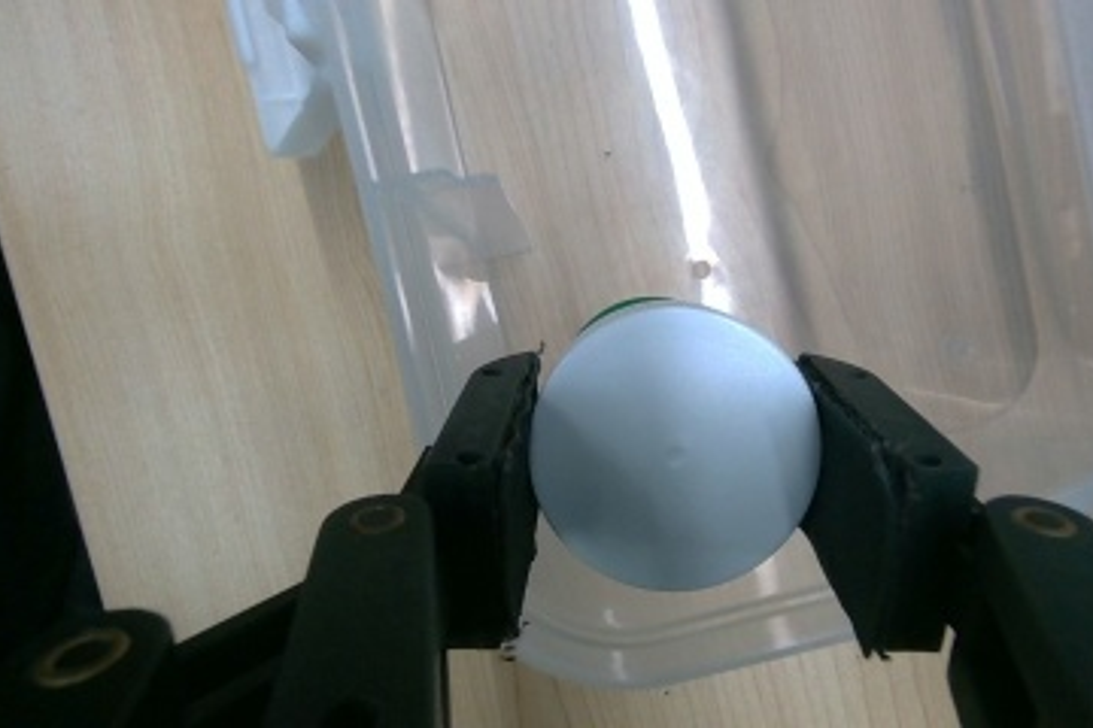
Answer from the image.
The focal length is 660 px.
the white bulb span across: 0.039 meters
